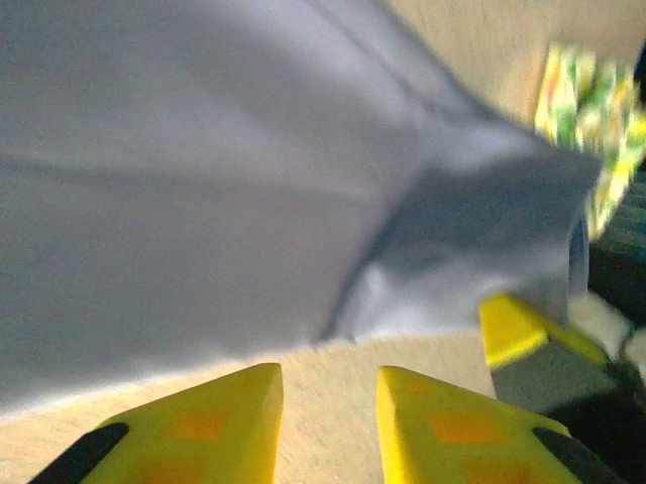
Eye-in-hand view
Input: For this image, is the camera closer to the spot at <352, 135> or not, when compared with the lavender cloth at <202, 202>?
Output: no
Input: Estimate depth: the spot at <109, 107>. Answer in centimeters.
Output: around 16.0 centimeters
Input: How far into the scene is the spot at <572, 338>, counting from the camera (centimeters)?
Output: around 20.5 centimeters
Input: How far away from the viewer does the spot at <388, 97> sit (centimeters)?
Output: around 26.2 centimeters
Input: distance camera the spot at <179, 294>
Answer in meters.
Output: around 0.205 meters
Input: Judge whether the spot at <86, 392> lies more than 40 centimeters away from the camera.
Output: no
